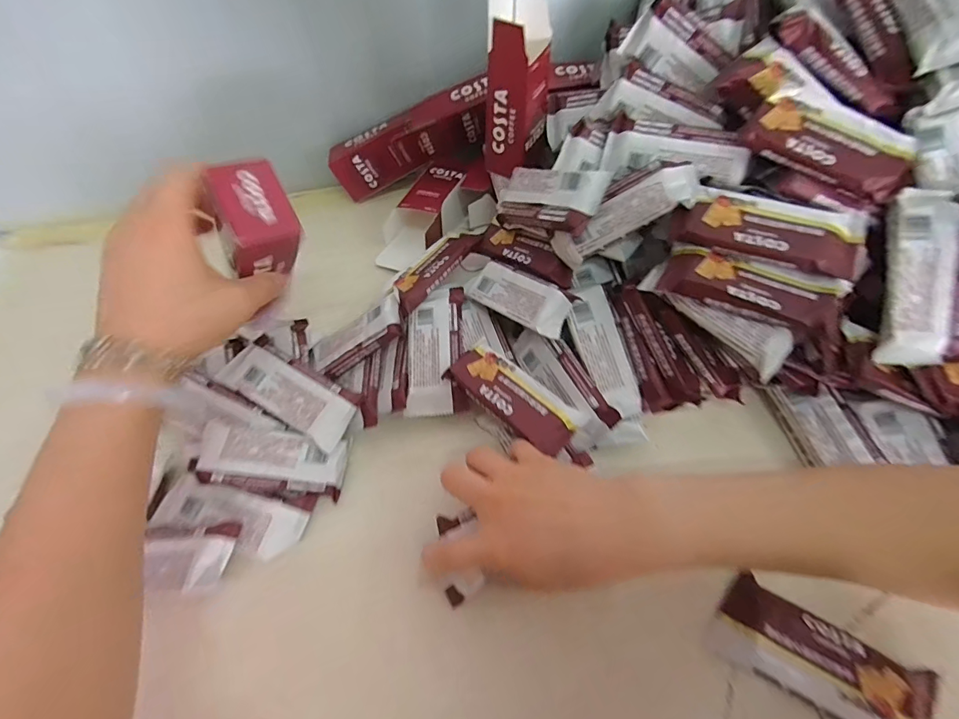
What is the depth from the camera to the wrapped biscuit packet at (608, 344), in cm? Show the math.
Edges: (579, 288), (627, 419)
Physical size across the view ≈ 11.5 cm
Apparent size = √((627 - 579)² + (419 - 288)²) = 140 px
Focal length ≈ 440 px
Depth = focal length × physical size / apparent size = 440 × 11.5 / 140 = 36.1 cm
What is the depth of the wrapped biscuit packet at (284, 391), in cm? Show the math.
Edges: (232, 359), (345, 433)
Physical size across the view ≈ 11.3 cm
Apparent size = √((345 - 232)² + (433 - 359)²) = 135 px
Depth = focal length × physical size / apparent size = 440 × 11.3 / 135 = 36.8 cm
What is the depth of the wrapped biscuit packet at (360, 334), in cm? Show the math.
Edges: (313, 368), (399, 309)
Physical size across the view ≈ 9.2 cm
Apparent size = √((399 - 313)² + (368 - 309)²) = 104 px
Depth = focal length × physical size / apparent size = 440 × 9.2 / 104 = 38.9 cm
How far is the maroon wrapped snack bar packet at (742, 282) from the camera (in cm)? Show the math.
Edges: (666, 263), (837, 306)
Physical size across the view ≈ 12.1 cm
Apparent size = √((837 - 666)² + (306 - 263)²) = 176 px
Depth = focal length × physical size / apparent size = 440 × 12.1 / 176 = 30.2 cm
